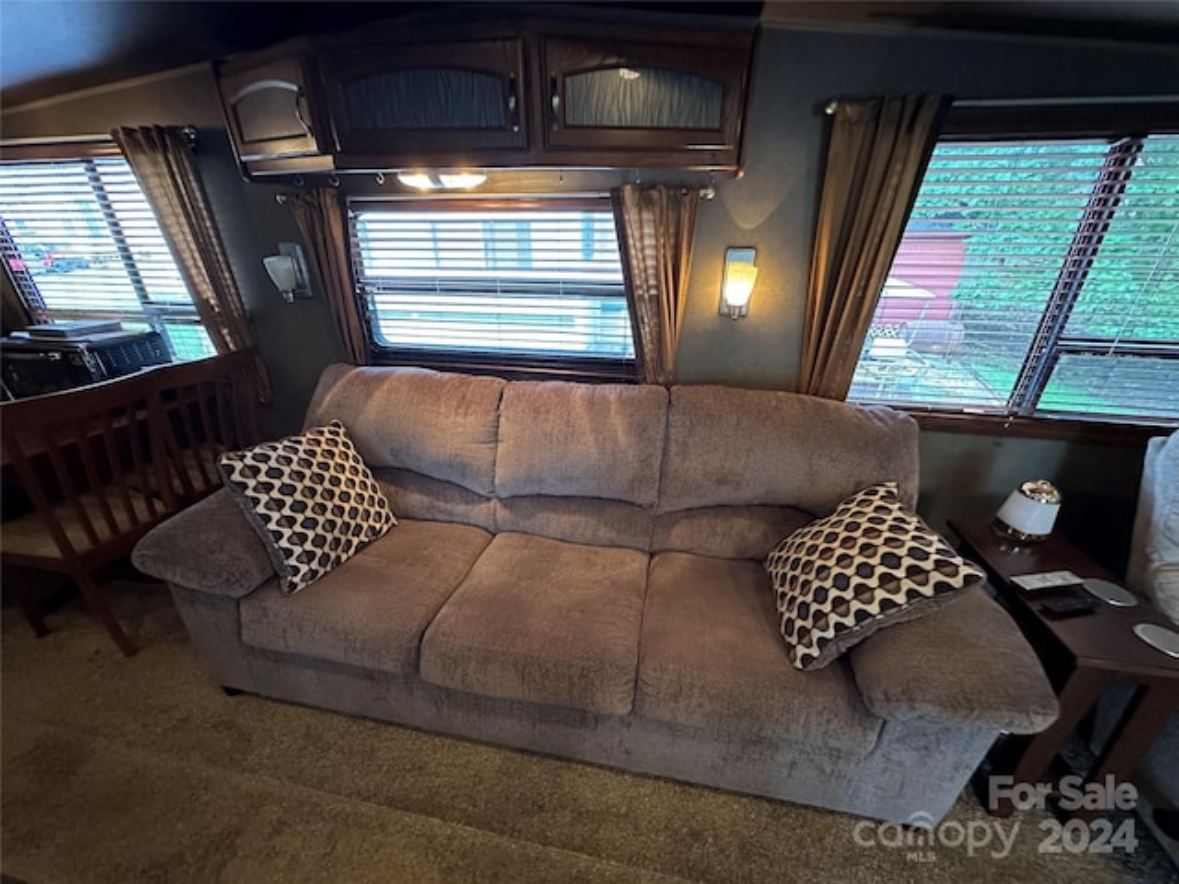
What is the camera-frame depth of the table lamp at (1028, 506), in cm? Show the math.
Edges: (997, 509), (1060, 509)
Actual size across the line of sight ≈ 22.0 cm
Apparent size = 1060 - 997 = 63 px
Focal length ≈ 460 px
Distance = focal length · actual size / apparent size = 460 · 22.0 / 63 = 160.6 cm
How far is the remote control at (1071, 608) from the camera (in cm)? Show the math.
Edges: (1039, 611), (1096, 602)
Actual size across the line of sight ≈ 16.6 cm
Apparent size = √((1096 - 1039)² + (611 - 602)²) = 58 px
Distance = focal length · actual size / apparent size = 460 · 16.6 / 58 = 131.7 cm
